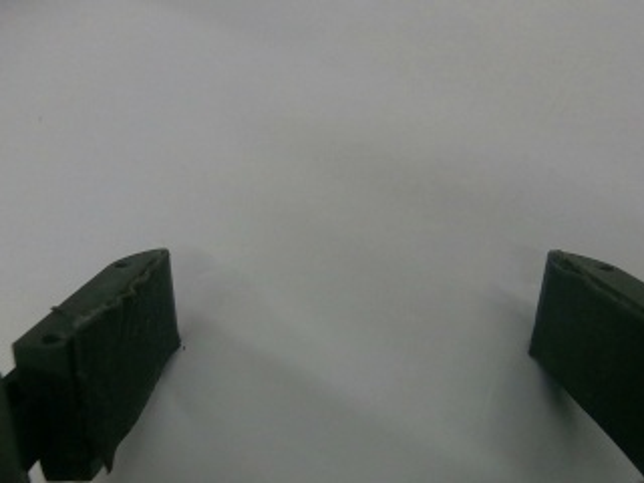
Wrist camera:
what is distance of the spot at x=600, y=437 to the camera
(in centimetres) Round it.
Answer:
10cm
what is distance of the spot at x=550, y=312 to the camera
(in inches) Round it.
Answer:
3in
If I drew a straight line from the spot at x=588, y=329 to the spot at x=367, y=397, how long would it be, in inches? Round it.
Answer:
2in
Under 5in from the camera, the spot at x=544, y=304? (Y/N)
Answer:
Y
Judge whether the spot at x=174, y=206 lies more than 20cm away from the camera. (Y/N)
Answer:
N
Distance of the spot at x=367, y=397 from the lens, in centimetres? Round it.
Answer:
10cm
